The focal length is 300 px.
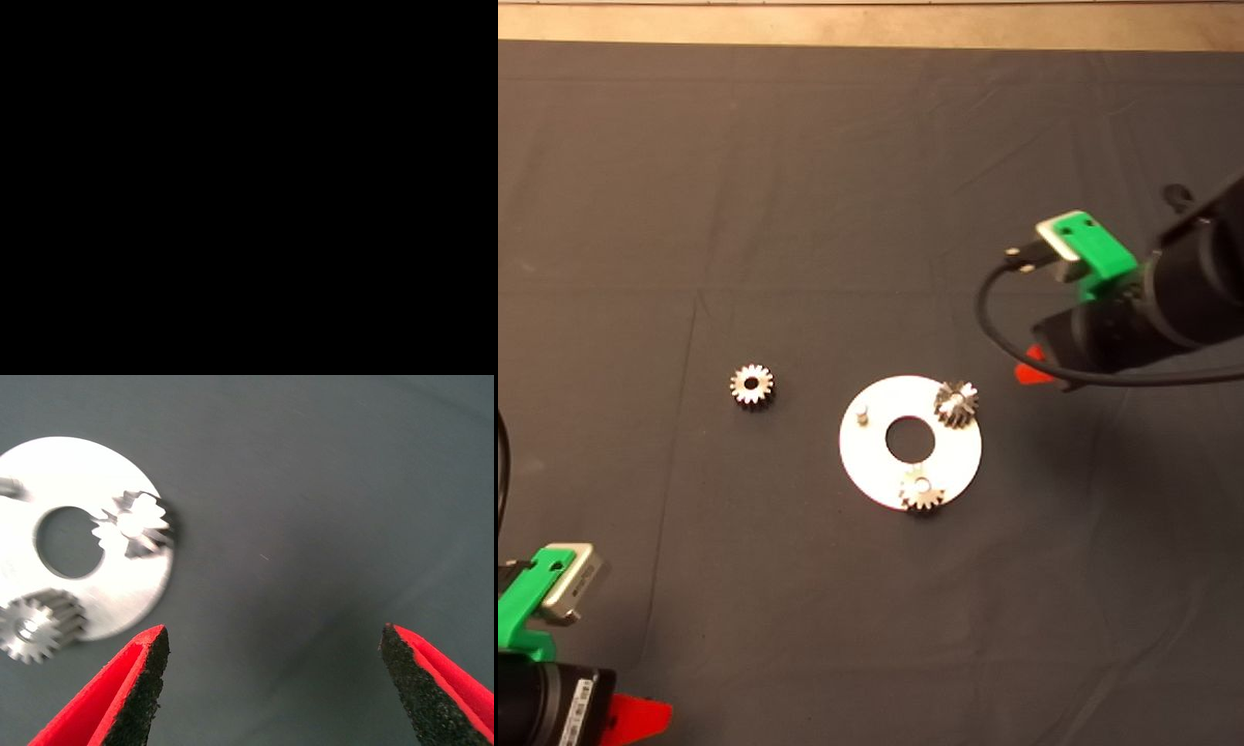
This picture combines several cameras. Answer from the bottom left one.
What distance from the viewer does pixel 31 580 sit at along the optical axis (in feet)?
0.651

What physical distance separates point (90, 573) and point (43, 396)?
0.117m

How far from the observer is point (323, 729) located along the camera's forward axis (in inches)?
8.72

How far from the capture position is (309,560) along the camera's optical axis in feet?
0.676

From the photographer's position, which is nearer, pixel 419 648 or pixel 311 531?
pixel 419 648

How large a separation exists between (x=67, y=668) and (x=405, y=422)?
292 mm

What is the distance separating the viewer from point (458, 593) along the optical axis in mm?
210

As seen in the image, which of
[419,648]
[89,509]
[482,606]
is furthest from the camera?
[482,606]

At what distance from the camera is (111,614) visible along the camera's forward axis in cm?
20.2

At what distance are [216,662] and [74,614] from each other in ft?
0.333

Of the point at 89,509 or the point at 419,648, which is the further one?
the point at 89,509

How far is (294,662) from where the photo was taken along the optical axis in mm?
215

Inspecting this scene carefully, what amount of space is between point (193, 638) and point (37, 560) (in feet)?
0.386

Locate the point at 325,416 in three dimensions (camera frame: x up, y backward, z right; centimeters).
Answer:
(9.8, -19.3, 5.1)

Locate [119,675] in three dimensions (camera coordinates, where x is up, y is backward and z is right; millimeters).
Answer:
(-28, -77, -33)

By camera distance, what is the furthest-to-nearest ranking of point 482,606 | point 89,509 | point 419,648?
point 482,606 > point 89,509 > point 419,648

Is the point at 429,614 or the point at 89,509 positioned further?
the point at 429,614

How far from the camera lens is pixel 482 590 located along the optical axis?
210mm

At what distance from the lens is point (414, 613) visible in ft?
0.695

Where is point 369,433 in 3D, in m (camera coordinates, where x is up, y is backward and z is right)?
(0.088, -0.195, 0.080)

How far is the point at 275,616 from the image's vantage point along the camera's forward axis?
21.1cm

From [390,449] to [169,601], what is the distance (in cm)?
18.3

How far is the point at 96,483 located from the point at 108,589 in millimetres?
70
